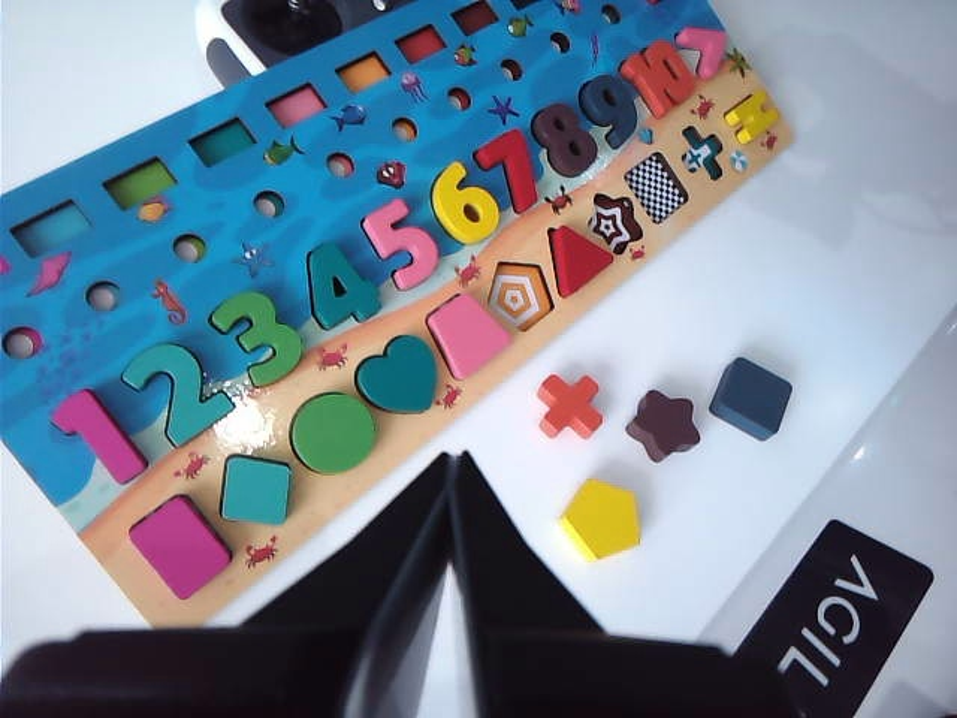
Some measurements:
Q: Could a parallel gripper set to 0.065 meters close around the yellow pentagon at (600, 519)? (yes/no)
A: Yes
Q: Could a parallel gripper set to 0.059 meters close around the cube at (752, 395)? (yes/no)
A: Yes
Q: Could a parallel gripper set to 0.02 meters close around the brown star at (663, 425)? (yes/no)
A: No
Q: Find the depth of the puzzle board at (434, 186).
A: About 32.5 centimeters from the camera.
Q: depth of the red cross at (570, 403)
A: Close to 32.2 centimeters.
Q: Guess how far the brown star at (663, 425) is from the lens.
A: Around 32.3 centimeters.
